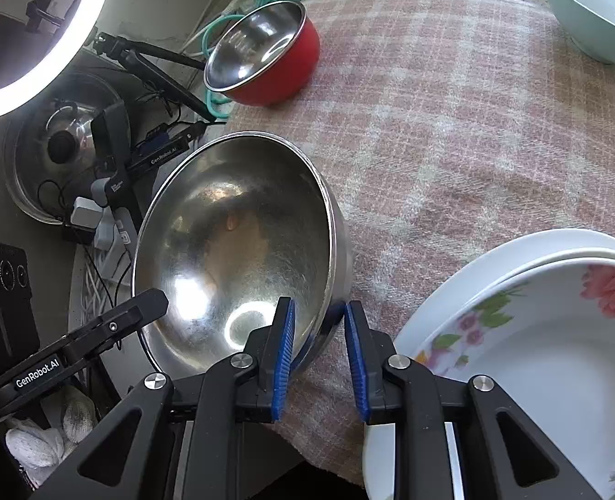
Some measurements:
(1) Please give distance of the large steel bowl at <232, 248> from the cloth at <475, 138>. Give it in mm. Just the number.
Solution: 170
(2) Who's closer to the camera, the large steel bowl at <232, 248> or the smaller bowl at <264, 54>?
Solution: large steel bowl
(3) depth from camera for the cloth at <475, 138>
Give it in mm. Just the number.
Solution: 143
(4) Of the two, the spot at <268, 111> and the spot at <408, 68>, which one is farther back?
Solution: spot at <268, 111>
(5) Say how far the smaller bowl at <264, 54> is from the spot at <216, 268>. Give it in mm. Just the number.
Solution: 214
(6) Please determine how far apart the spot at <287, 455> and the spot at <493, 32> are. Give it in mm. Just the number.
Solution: 392
